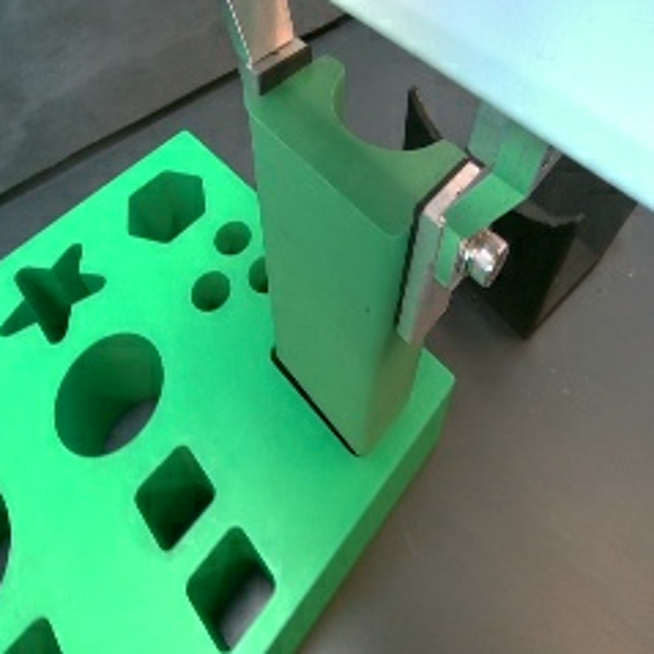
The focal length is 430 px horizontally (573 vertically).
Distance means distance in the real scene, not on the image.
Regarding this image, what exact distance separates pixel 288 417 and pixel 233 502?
37mm

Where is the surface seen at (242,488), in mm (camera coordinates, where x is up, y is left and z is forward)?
(-52, 36, 182)

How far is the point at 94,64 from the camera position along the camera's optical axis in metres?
0.37

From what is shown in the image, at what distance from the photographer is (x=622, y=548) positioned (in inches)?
8.41

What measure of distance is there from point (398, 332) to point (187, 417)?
0.373ft

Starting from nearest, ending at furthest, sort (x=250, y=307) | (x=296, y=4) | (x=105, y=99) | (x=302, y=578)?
(x=302, y=578)
(x=250, y=307)
(x=105, y=99)
(x=296, y=4)

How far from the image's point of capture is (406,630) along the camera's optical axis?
199 mm

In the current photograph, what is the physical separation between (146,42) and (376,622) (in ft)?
1.31

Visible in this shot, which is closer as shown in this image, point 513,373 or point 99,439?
point 99,439

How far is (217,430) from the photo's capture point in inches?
7.67

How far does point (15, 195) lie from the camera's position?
0.35 m

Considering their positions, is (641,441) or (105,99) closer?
(641,441)

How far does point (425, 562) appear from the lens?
21.3 centimetres

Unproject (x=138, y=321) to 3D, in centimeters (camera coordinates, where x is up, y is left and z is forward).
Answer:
(0.2, 10.1, 22.5)

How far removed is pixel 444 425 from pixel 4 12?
1.356 feet

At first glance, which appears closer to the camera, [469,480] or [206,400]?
[206,400]

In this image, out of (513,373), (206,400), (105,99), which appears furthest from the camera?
(105,99)

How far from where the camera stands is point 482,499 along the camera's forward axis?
0.23 m

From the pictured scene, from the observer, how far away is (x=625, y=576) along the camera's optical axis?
208 mm

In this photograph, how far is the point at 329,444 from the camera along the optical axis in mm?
190

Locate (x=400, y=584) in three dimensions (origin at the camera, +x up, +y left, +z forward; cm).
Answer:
(-9.4, -3.6, 20.9)

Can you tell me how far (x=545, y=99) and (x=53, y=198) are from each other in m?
0.39

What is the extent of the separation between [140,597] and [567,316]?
0.27m
